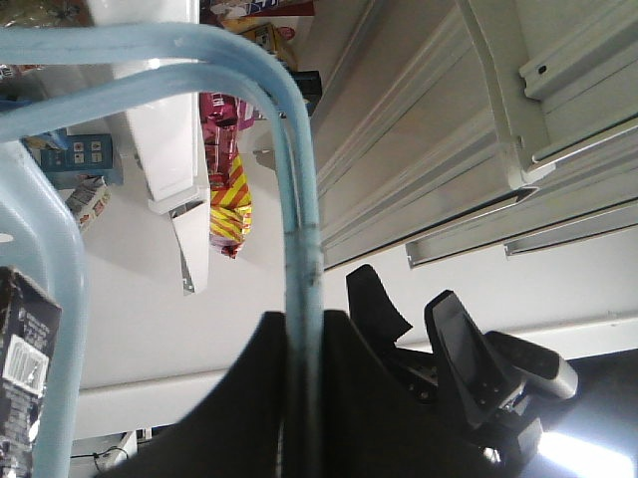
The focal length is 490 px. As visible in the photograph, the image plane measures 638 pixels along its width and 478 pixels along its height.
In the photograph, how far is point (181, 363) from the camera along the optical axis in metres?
1.293

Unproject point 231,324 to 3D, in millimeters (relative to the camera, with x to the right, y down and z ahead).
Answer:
(-210, 283, 1336)

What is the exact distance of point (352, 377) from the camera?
0.283ft

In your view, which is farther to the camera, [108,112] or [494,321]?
[494,321]

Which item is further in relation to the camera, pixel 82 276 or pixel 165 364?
pixel 165 364

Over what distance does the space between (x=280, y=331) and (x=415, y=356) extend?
0.956 feet

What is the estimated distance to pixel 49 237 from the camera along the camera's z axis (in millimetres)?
238

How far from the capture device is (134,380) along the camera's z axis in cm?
126.1

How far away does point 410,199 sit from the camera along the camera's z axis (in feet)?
2.234

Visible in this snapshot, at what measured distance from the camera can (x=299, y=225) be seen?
107 millimetres

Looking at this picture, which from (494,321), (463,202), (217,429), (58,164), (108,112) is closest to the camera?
(217,429)

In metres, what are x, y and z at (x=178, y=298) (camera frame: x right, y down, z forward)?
(-0.347, 0.209, 1.315)

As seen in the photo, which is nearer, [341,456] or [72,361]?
[341,456]

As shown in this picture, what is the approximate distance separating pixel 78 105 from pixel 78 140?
98.8 centimetres

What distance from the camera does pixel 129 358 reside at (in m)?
1.265

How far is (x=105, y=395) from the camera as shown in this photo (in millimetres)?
1239

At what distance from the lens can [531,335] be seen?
153.0 cm

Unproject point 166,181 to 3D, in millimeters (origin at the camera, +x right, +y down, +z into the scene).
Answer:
(-90, -25, 313)

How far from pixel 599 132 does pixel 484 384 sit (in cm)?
20.8

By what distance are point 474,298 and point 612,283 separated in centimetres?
48.4

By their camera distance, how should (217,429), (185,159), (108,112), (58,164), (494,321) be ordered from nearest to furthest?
1. (217,429)
2. (108,112)
3. (185,159)
4. (58,164)
5. (494,321)

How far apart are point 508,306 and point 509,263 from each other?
13.4 cm

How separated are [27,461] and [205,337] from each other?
114.9 centimetres
